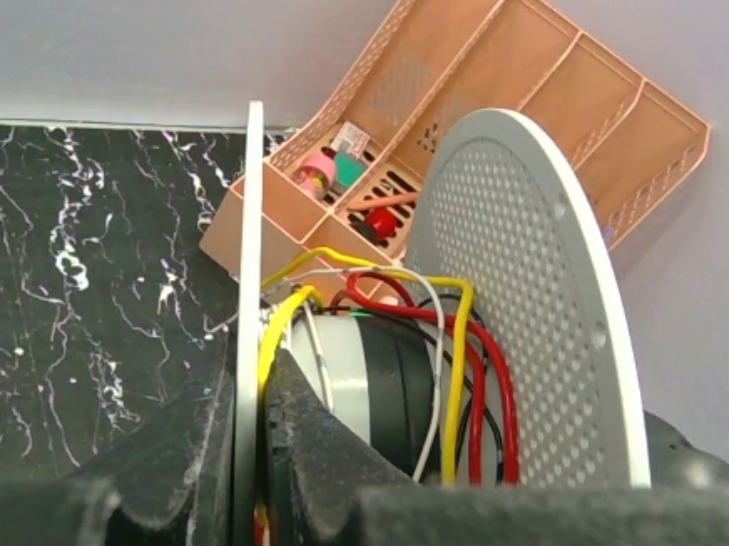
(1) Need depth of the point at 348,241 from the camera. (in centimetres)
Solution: Roughly 70.6 cm from the viewpoint.
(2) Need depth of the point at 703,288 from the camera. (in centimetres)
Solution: Roughly 80.0 cm from the viewpoint.
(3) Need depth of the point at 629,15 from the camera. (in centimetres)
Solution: Roughly 84.4 cm from the viewpoint.
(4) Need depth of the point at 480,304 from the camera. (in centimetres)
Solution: Roughly 18.3 cm from the viewpoint.
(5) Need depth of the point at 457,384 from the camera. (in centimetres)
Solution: Roughly 17.5 cm from the viewpoint.
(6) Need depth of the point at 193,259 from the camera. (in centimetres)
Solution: Roughly 69.6 cm from the viewpoint.
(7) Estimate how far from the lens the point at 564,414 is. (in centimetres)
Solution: 14.3 cm or so.
